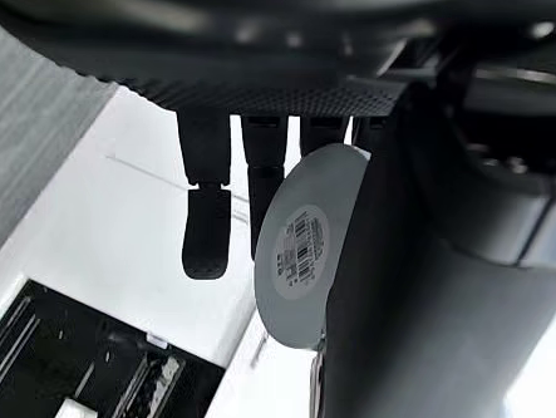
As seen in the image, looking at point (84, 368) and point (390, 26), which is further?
point (84, 368)

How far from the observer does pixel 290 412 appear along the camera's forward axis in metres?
0.984

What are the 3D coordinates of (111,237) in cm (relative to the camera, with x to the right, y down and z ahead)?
(-48.2, 8.4, 109.2)

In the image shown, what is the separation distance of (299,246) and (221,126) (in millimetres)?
47

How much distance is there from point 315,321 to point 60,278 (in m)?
1.155

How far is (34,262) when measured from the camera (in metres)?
1.071

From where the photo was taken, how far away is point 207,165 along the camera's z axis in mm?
135

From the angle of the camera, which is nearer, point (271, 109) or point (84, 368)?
point (271, 109)

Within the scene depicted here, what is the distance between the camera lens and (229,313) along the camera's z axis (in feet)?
3.332

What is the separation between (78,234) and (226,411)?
2.135ft

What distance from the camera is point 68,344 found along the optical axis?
1000 millimetres

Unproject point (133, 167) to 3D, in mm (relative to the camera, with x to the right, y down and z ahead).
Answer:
(-438, -125, 1162)

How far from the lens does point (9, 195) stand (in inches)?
41.12

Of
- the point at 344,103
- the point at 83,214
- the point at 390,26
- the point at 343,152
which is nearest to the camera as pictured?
the point at 390,26

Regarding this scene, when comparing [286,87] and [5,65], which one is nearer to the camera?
[286,87]

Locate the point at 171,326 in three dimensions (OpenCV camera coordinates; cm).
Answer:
(-29.2, 32.2, 100.8)

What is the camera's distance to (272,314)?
4.41 inches

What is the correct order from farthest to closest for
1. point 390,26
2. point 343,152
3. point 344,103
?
point 343,152
point 344,103
point 390,26

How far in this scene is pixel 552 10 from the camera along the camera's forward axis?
0.042 meters

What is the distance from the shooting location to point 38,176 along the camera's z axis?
1.109m

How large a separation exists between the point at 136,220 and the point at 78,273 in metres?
0.213

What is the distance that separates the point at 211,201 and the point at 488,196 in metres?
0.117

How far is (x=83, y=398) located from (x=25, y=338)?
0.758 ft
